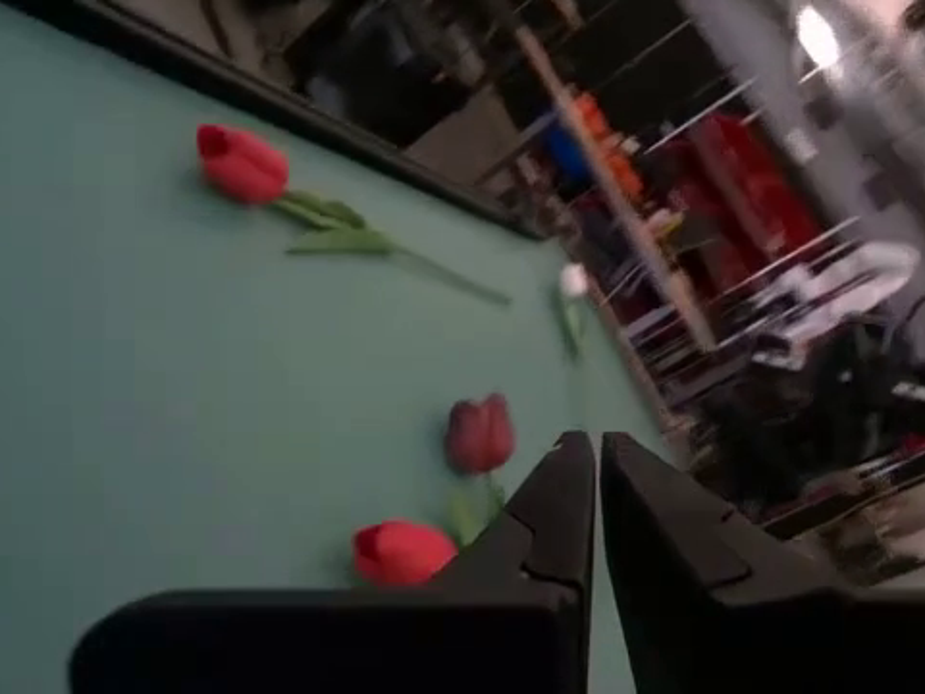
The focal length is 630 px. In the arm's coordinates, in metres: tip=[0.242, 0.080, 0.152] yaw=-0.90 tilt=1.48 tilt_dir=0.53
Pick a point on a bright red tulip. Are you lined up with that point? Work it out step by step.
Bright red tulip: at (241, 162)
Where the gripper would land if lowered vertically: below the image
Error right in the image ≈ -0.090 m
Error up in the image ≈ 0.226 m
Image right, in the arm's axes = (cos(yaw), sin(yaw)) = (cos(-0.90), sin(-0.90)) = (0.622, -0.783)
Image up, in the arm's axes = (-sin(yaw), cos(yaw)) = (0.783, 0.622)
Move = error right × image right + error up × image up = -0.090 × (0.622, -0.783) + 0.226 × (0.783, 0.622) = (0.121, 0.211) m
New position = tip + move = (0.242, 0.080) + (0.121, 0.211) = (0.363, 0.291) m
Length of the move = √(0.121² + 0.211²) = 0.243 m
Lined up (within 0.02 m)? 0.243 ≥ 0.02, so no
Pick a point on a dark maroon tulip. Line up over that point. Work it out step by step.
Dark maroon tulip: at (482, 430)
Where the gripper would land if lowered vertically: below the image
Error right in the image ≈ 0.096 m
Error up in the image ≈ 0.206 m
Image right, in the arm's axes = (cos(yaw), sin(yaw)) = (cos(-0.90), sin(-0.90)) = (0.622, -0.783)
Image up, in the arm's axes = (-sin(yaw), cos(yaw)) = (0.783, 0.622)
Move = error right × image right + error up × image up = 0.096 × (0.622, -0.783) + 0.206 × (0.783, 0.622) = (0.221, 0.053) m
New position = tip + move = (0.242, 0.080) + (0.221, 0.053) = (0.463, 0.133) m
Length of the move = √(0.221² + 0.053²) = 0.227 m
Lined up before the move (within 0.02 m)? 0.227 ≥ 0.02, so no
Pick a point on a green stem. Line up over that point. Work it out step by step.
Green stem: at (448, 276)
Where the gripper would land if lowered vertically: below the image
Error right in the image ≈ 0.054 m
Error up in the image ≈ 0.383 m
Image right, in the arm's axes = (cos(yaw), sin(yaw)) = (cos(-0.90), sin(-0.90)) = (0.622, -0.783)
Image up, in the arm's axes = (-sin(yaw), cos(yaw)) = (0.783, 0.622)
Move = error right × image right + error up × image up = 0.054 × (0.622, -0.783) + 0.383 × (0.783, 0.622) = (0.333, 0.196) m
New position = tip + move = (0.242, 0.080) + (0.333, 0.196) = (0.575, 0.276) m
Length of the move = √(0.333² + 0.196²) = 0.386 m
Lined up before the move (within 0.02 m)? 0.386 ≥ 0.02, so no
